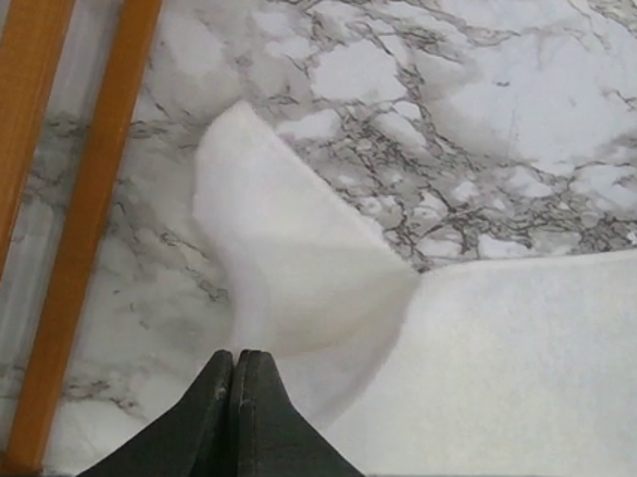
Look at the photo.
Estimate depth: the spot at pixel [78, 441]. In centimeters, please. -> 36.7
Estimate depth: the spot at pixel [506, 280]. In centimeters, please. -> 40.9
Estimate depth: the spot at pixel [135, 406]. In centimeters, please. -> 37.3
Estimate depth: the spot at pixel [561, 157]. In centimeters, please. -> 42.1
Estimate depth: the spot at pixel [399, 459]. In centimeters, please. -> 38.8
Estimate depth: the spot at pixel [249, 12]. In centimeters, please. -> 40.3
